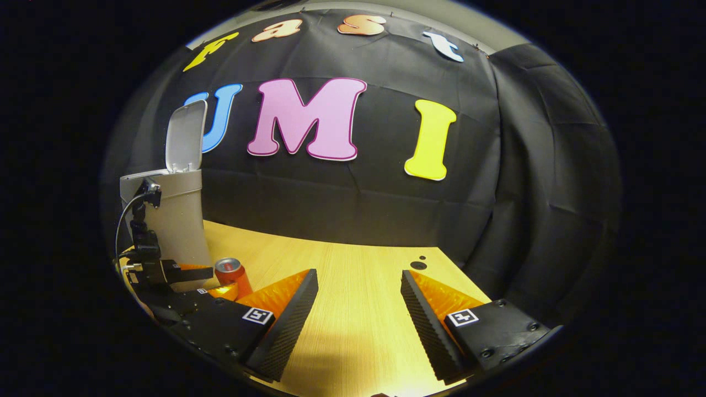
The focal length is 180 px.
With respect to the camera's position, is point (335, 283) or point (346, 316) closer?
point (346, 316)

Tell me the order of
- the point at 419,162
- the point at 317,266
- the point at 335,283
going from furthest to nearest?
the point at 419,162 > the point at 317,266 > the point at 335,283

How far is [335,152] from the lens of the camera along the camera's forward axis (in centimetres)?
58.3

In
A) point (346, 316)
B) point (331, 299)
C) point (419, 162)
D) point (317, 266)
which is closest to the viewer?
point (346, 316)

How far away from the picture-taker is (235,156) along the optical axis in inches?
21.32

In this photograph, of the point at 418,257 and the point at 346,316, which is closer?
the point at 346,316

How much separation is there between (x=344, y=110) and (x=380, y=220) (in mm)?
493

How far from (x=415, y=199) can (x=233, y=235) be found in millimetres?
762

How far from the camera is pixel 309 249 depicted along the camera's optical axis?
2.016 ft

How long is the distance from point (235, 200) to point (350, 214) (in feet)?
1.574

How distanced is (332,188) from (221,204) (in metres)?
0.499

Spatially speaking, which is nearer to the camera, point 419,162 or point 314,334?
point 314,334

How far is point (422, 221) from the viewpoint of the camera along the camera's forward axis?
72.7 centimetres

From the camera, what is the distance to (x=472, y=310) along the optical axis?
6.3cm

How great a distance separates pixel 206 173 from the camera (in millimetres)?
548

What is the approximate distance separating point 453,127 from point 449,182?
0.279 m

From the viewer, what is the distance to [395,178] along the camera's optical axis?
0.646m

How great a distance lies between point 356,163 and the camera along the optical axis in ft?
1.997

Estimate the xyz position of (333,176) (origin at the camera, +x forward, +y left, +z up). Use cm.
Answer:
(61.6, 7.8, 10.6)

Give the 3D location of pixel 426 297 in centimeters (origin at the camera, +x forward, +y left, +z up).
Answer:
(9.6, -4.7, -7.2)

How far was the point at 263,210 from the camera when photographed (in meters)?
0.631

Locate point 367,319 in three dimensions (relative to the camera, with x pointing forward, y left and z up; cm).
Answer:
(31.4, -2.5, -29.6)

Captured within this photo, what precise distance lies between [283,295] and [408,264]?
1.930 feet
